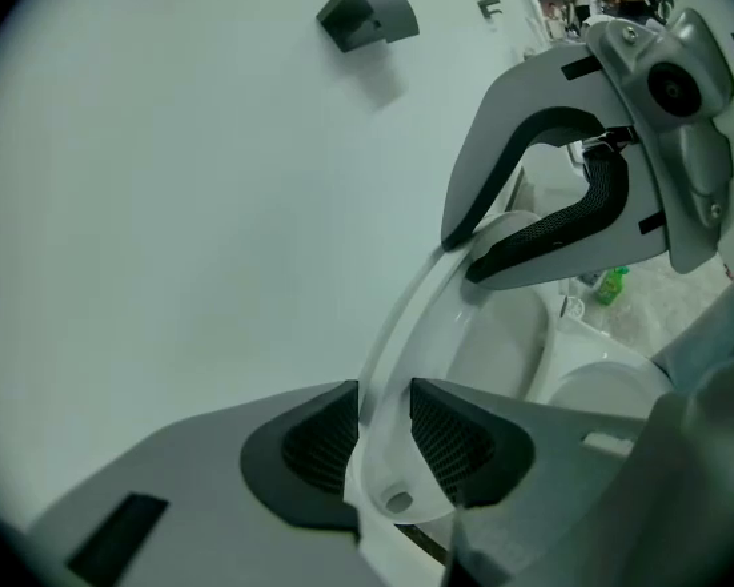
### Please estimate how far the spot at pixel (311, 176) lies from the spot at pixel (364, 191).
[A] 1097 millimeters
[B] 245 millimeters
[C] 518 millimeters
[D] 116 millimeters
[D]

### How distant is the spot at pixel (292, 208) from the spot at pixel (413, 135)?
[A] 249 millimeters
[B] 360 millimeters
[B]

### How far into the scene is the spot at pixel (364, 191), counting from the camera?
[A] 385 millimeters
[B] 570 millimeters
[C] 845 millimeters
[A]

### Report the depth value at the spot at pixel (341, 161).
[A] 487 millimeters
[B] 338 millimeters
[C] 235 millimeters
[B]

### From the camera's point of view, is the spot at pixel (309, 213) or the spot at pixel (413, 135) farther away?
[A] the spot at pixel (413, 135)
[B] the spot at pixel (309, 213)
[A]

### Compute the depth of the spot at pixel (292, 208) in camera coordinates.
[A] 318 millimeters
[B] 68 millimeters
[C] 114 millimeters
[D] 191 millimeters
[A]

